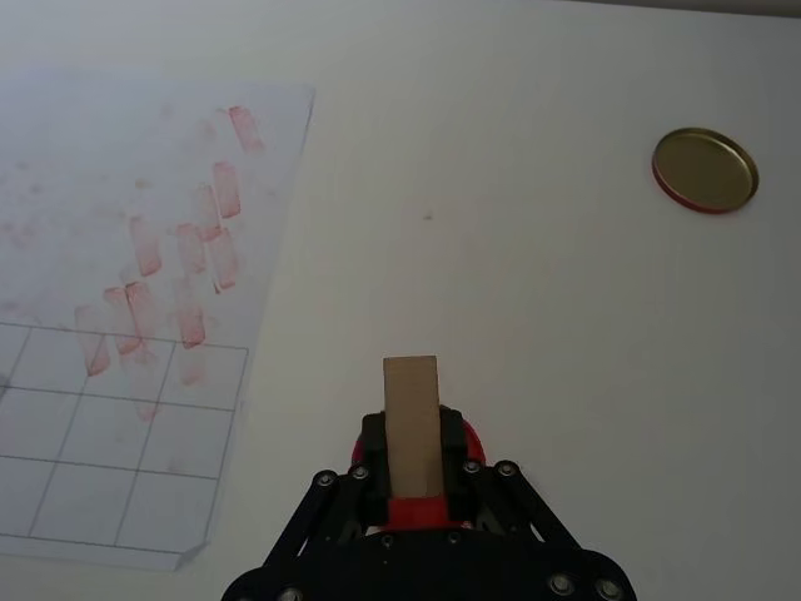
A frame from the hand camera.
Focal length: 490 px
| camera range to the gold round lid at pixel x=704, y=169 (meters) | 0.32 |
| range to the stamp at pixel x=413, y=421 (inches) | 6 |
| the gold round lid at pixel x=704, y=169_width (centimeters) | 7 |
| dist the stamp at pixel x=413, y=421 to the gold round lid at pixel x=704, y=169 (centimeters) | 28 |
